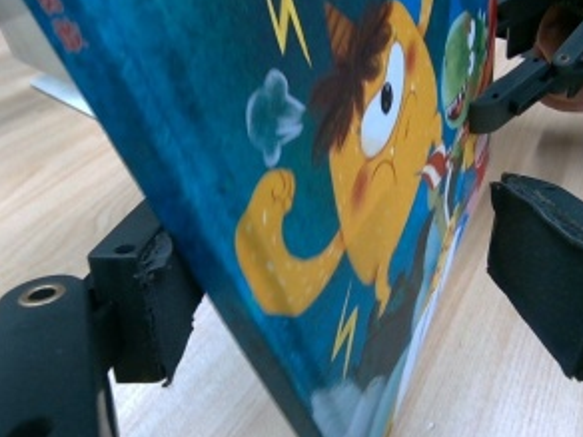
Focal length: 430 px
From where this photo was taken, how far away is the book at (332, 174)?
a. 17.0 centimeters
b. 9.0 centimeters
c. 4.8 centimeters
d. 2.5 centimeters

b.

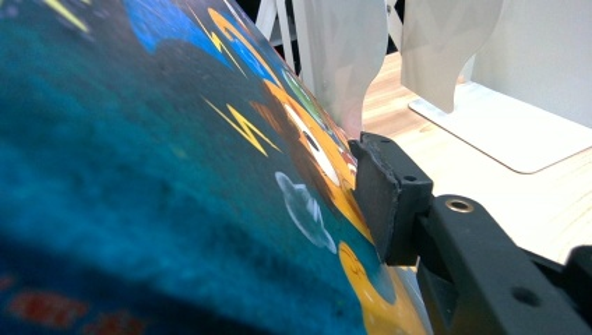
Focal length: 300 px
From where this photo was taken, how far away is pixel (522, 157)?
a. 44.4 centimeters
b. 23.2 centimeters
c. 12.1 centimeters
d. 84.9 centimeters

b.

